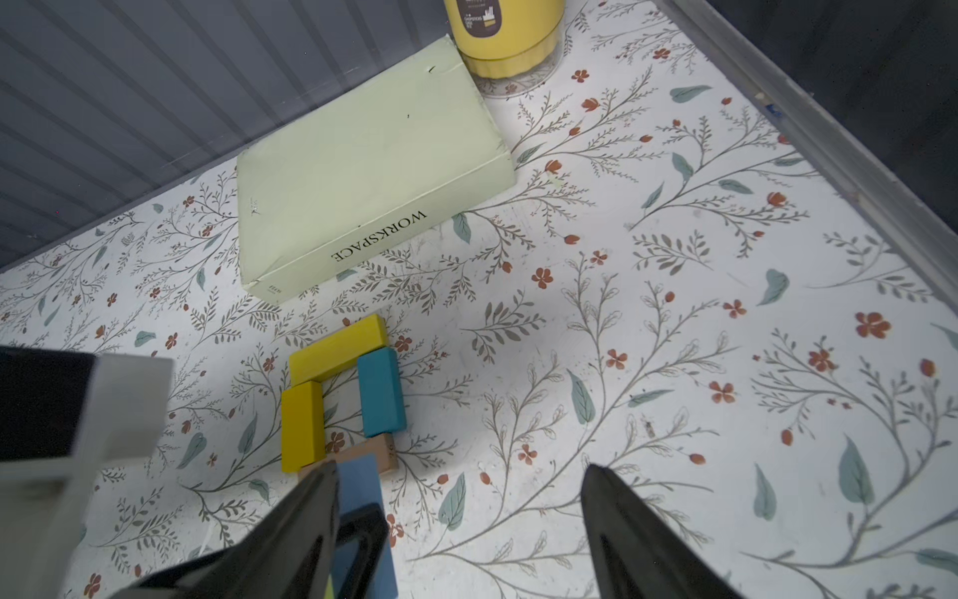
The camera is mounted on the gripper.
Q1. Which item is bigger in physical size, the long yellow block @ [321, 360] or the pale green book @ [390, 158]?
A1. the pale green book

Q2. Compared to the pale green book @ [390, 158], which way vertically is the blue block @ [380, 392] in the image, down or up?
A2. down

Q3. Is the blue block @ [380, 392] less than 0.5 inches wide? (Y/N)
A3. N

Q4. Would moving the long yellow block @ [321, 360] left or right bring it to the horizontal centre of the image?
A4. right

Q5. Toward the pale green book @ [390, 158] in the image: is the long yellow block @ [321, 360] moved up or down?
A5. up

